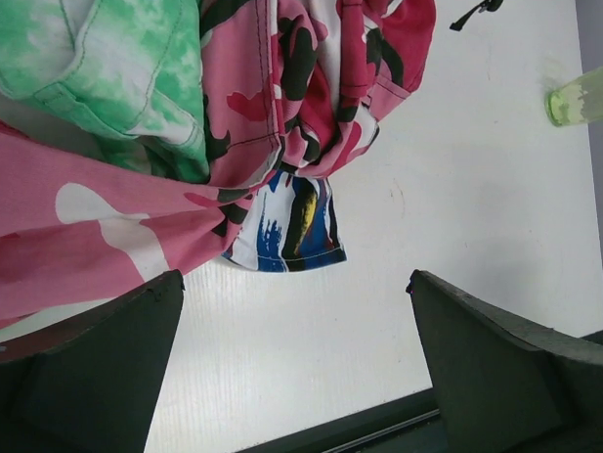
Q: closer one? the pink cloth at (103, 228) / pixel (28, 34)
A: Pixel (28, 34)
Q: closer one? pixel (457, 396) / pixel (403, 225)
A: Pixel (457, 396)
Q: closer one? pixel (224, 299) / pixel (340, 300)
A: Pixel (224, 299)
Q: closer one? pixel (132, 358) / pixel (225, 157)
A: Pixel (132, 358)
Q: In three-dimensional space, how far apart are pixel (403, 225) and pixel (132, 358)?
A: Approximately 384 millimeters
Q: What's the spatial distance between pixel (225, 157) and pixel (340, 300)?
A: Approximately 212 millimeters
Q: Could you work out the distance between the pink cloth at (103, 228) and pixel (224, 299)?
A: Approximately 133 millimeters
